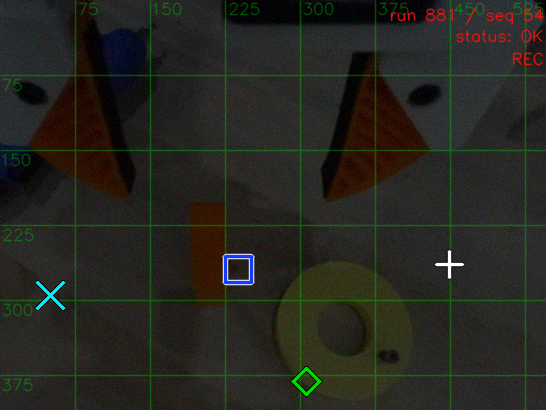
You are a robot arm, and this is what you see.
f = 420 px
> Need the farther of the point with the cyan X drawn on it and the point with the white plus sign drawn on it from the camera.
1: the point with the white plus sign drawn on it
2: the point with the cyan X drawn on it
1
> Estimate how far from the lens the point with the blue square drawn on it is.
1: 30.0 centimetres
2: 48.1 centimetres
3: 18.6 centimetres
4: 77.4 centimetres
1
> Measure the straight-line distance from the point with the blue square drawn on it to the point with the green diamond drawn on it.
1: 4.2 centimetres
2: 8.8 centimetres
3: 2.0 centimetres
2
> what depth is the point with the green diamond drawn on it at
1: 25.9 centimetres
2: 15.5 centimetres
1
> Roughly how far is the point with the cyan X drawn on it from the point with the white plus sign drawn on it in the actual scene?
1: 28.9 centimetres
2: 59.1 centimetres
1
